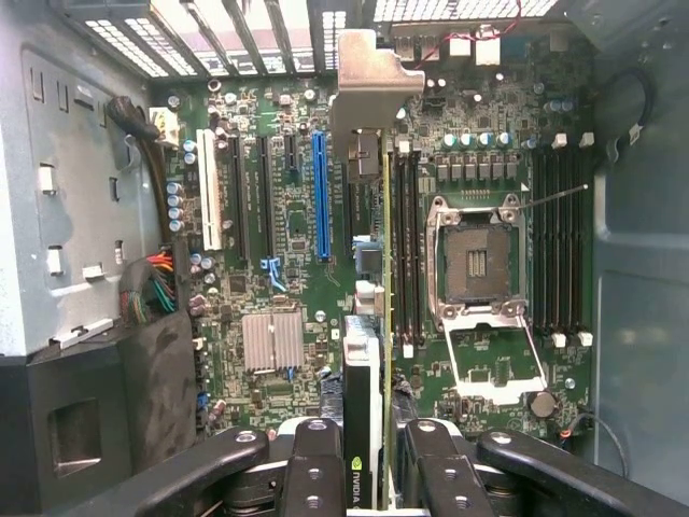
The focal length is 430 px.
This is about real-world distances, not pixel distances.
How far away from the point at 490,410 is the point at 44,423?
295 millimetres

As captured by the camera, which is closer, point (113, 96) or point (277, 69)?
point (113, 96)

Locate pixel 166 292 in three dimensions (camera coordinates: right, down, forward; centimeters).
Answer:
(-12.2, 2.0, 29.1)

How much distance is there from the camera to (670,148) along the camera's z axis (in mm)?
249

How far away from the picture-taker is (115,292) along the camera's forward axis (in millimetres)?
253

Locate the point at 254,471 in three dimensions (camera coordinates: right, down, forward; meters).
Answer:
(-0.020, 0.046, 0.093)

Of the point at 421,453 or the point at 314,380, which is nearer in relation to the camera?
the point at 421,453

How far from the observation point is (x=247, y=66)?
289 mm

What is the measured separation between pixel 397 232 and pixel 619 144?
165mm

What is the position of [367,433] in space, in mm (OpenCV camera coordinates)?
(7, 49, 122)

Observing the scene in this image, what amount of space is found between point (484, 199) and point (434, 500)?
277 mm

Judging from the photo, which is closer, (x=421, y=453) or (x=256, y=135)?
(x=421, y=453)

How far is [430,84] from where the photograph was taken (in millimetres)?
302

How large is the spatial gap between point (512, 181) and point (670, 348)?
149mm

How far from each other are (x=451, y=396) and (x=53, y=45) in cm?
33.7

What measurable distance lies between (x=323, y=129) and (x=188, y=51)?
103 mm

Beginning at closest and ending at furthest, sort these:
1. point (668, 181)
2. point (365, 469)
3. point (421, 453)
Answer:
point (421, 453)
point (365, 469)
point (668, 181)

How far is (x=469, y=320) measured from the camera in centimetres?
31.8

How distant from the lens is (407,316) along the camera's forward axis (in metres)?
0.324

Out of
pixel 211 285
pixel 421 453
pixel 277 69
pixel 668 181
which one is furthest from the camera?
pixel 211 285

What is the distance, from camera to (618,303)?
30.1 centimetres

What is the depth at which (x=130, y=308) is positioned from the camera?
252mm

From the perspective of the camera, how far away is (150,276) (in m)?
0.272
